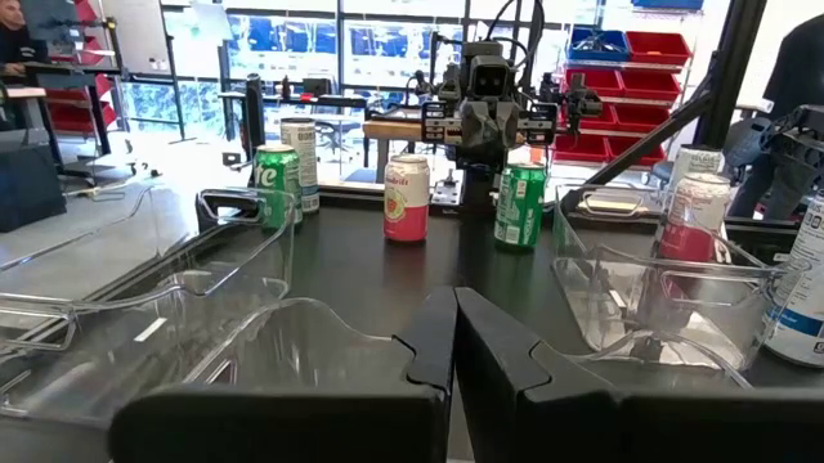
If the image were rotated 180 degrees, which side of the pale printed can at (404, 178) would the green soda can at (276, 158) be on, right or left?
Right
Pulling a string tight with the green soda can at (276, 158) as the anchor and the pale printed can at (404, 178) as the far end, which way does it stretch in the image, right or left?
Right
